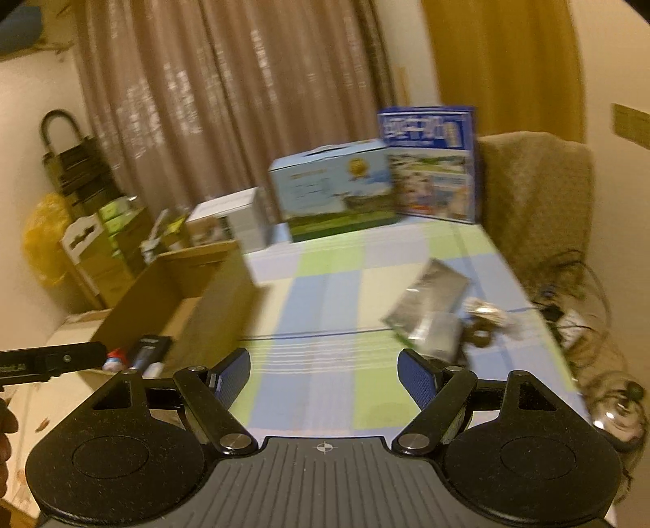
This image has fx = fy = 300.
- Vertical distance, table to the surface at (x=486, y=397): 27.1 cm
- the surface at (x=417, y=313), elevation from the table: 3.8 cm
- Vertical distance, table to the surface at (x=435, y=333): 2.9 cm
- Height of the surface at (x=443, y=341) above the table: 2.7 cm
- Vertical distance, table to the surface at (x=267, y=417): 0.0 cm
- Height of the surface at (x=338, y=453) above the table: 29.6 cm
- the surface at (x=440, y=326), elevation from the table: 3.3 cm
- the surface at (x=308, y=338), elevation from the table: 0.0 cm
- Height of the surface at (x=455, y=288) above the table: 2.4 cm
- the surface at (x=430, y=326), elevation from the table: 3.1 cm
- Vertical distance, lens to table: 35.5 cm
